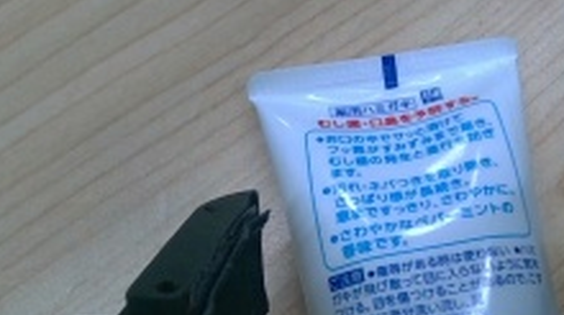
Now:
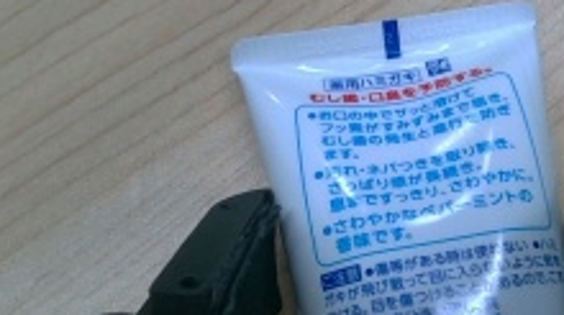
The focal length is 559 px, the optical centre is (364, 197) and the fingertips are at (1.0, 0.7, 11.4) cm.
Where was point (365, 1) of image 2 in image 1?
[366, 37]
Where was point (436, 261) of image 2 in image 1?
[429, 264]
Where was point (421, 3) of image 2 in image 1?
[416, 39]
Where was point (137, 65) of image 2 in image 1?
[163, 95]
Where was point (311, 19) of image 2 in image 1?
[318, 54]
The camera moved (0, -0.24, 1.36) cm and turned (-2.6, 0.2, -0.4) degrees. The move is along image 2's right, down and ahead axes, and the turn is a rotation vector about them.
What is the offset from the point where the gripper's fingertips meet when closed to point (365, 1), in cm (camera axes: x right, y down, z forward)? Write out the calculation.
In image 1: (366, 37)
Lens distortion: small
With the camera's turn undone = (366, 37) rotated by (2.6, -0.2, 0.4) degrees = (365, 9)
Disparity in y = 9 - 1 = 8 px, too small to triangulate
Depth by eye ≈ 12.3 cm
Right of the camera = (x - centre x) * depth / focal length = (365 - 364) * 12.3 / 559 = 0.0 cm
Down from the camera = (y - centre y) * depth / focal length = (1 - 197) * 12.3 / 559 = -4.3 cm
From the fingertips = (right, down, depth) - fingertips = (0.0, -4.3, 12.3) - (1.0, 0.7, 11.4) = (-1.0, -5.0, 0.9) cm
Between the fingers? no
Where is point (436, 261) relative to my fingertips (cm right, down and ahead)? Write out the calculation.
In image 1: (429, 264)
Lens distortion: small
With the camera's turn undone = (429, 264) rotated by (2.6, -0.2, 0.4) degrees = (426, 239)
Disparity in y = 239 - 261 = -22 px
Pixels from centre = 239 - 197 = 42 px
Depth = (focal length * move down - pixels from centre * move ahead) / disparity = (559 * (-0.24) - 42 * 1.36) / (-22) = (-134.16 - 57.12) / (-22) = -191.28 / (-22) = 8.7 cm
Right of the camera = (x - centre x) * depth / focal length = (436 - 364) * 8.7 / 559 = 1.1 cm
Down from the camera = (y - centre y) * depth / focal length = (261 - 197) * 8.7 / 559 = 1.0 cm
From the fingertips = (right, down, depth) - fingertips = (1.1, 1.0, 8.7) - (1.0, 0.7, 11.4) = (0.1, 0.3, -2.7) cm
Between the fingers? maybe
